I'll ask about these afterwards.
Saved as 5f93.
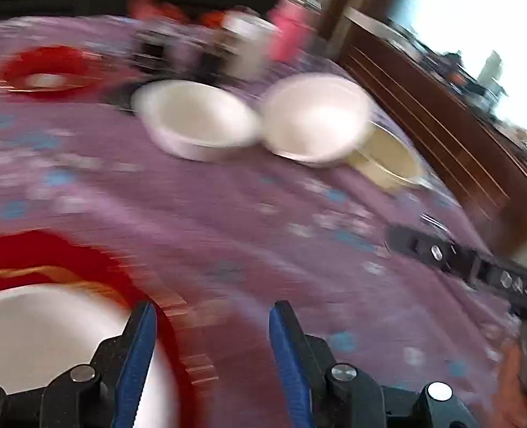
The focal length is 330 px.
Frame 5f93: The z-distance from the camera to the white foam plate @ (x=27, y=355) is 13.5 centimetres.
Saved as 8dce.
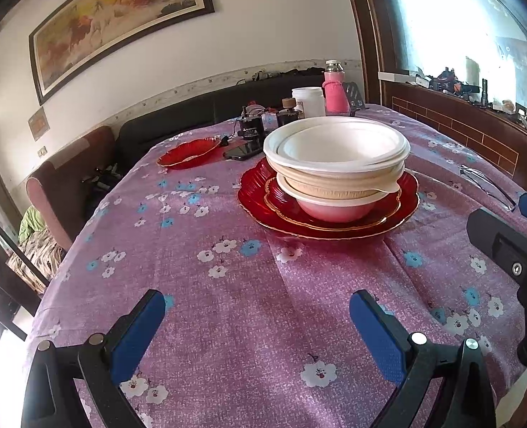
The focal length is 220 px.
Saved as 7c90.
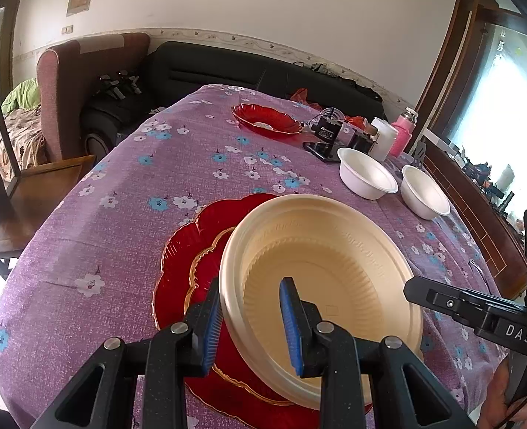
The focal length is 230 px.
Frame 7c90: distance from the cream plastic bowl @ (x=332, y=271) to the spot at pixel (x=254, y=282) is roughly 7.1 centimetres
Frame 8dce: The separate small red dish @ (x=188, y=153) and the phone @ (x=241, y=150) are 17.1 centimetres apart.
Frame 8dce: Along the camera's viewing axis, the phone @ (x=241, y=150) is 45.3 centimetres out.
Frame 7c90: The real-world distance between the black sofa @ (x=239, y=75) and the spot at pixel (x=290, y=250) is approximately 156.0 centimetres.
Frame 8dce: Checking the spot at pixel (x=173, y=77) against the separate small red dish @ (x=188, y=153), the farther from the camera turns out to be the spot at pixel (x=173, y=77).
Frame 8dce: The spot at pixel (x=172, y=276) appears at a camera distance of 21.3 centimetres.
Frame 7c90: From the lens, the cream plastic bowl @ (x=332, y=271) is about 17.7 centimetres away.
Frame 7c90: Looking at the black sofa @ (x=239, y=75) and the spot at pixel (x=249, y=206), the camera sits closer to the spot at pixel (x=249, y=206).
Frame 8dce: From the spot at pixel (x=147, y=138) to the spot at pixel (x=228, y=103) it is 68.1 centimetres.
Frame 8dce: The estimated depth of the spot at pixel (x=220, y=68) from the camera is 148.6 centimetres.
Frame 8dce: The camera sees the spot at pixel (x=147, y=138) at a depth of 146.5 centimetres.
